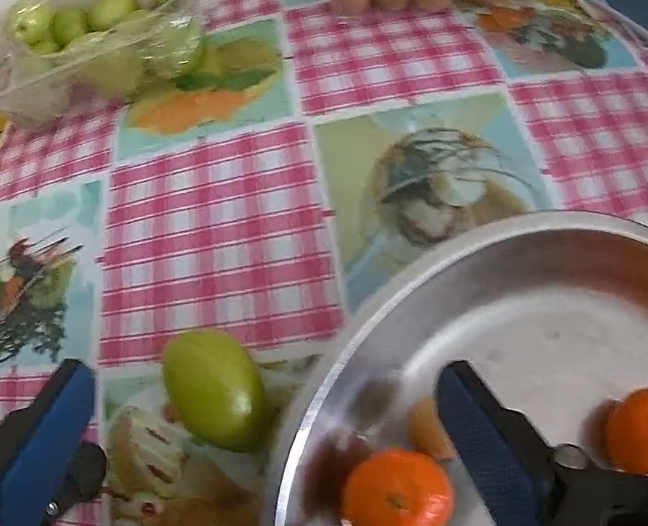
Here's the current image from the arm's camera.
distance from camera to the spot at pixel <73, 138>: 0.265m.
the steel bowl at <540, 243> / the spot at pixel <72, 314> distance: 0.233m.
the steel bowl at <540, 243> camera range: 0.169m.
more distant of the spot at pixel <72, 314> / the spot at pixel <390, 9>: The spot at pixel <390, 9>.
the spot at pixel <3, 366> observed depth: 0.204m.
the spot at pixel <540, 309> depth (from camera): 0.182m.
